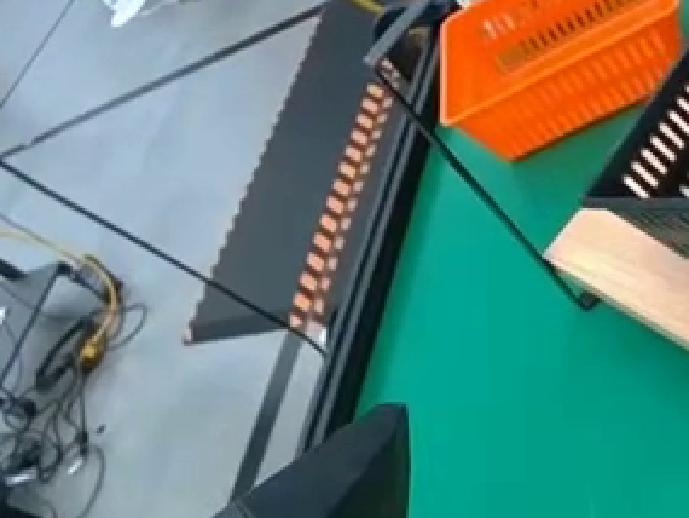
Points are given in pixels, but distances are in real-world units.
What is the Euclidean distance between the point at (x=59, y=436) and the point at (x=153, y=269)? 0.65 m
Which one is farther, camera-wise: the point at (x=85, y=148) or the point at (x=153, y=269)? the point at (x=85, y=148)
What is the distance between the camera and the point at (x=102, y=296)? 3.13 m
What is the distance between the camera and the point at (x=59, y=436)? 2.82 m
